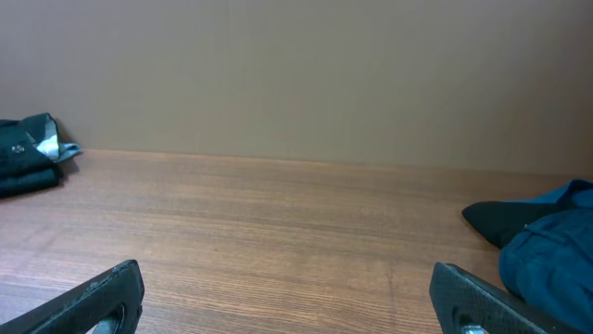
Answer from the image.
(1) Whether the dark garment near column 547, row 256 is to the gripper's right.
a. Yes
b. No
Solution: a
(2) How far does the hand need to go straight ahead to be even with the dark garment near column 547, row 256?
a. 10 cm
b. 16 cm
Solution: b
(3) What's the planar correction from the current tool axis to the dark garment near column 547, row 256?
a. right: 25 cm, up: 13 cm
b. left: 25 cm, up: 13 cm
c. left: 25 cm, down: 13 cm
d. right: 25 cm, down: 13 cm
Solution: d
